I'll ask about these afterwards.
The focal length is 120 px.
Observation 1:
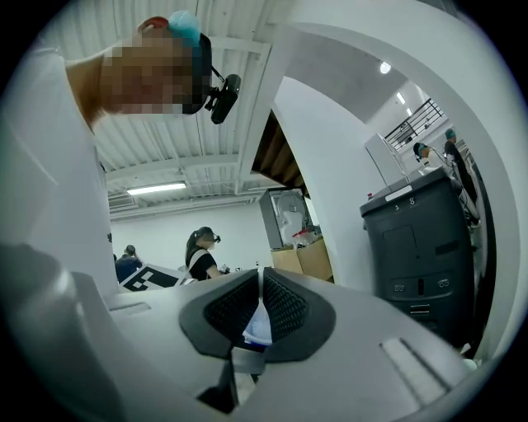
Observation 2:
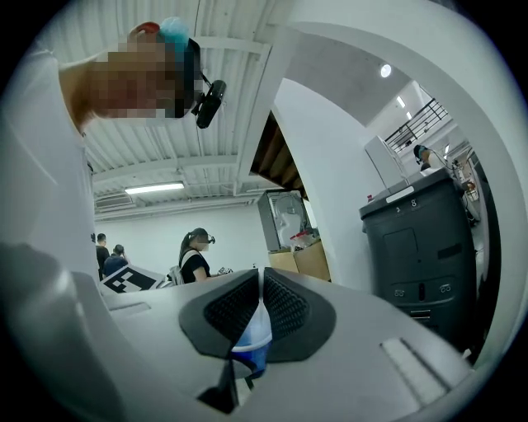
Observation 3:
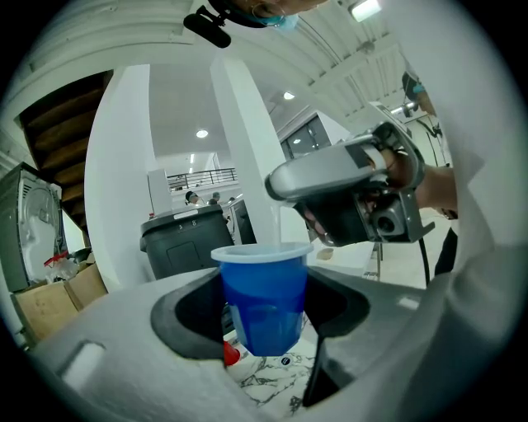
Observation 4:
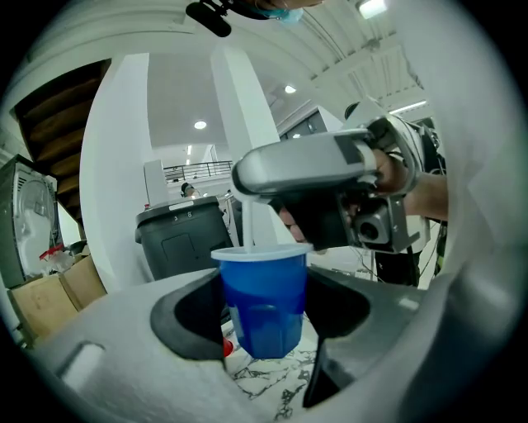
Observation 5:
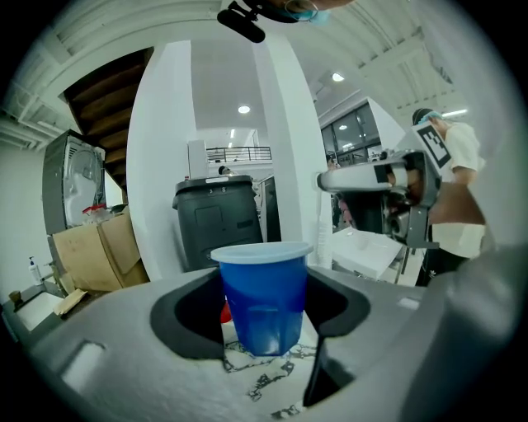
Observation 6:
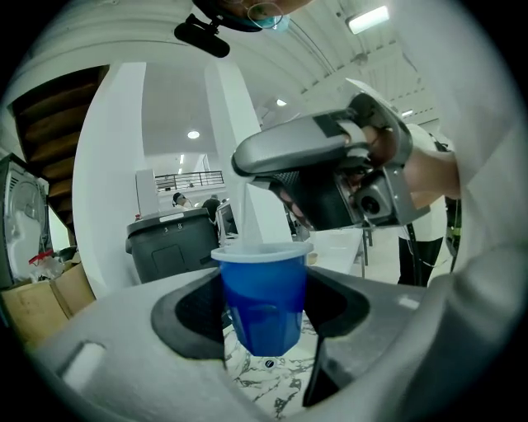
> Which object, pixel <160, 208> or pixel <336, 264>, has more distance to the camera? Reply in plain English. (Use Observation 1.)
It's pixel <160, 208>.
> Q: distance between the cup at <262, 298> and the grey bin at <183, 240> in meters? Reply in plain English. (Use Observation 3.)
Just about 0.66m.
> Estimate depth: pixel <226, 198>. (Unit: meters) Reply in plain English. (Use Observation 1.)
The depth is 2.94m.
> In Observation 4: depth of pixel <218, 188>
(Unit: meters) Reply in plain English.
It's 4.54m away.
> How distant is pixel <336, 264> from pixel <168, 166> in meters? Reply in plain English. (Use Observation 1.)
It's about 2.42m.
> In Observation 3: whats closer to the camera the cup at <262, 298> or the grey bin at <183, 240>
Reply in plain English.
the cup
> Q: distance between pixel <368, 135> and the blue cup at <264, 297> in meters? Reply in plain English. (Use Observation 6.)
0.15m or so.
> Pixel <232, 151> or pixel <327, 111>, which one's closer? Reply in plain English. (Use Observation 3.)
Pixel <232, 151> is the nearer one.
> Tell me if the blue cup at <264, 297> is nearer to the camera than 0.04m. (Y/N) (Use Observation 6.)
N.
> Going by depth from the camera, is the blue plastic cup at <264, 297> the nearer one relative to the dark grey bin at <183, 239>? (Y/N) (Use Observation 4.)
Y.
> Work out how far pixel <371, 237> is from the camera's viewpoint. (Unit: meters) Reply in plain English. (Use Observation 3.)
The camera is 0.11m from pixel <371, 237>.
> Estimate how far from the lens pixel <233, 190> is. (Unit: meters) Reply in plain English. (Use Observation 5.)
0.74m from the camera.
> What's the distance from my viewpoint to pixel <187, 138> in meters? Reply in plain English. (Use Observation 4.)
It's roughly 3.96m from the lens.
